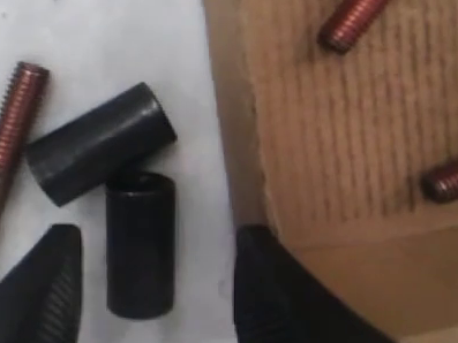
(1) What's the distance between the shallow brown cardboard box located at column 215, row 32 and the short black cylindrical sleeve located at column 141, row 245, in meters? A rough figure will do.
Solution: 0.06
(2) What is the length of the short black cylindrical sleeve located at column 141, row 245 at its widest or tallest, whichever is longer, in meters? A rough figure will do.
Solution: 0.04
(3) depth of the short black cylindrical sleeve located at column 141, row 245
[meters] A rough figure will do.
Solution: 0.14
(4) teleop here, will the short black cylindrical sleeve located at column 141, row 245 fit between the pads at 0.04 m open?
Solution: yes
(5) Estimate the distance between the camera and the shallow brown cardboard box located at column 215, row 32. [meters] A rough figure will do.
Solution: 0.14
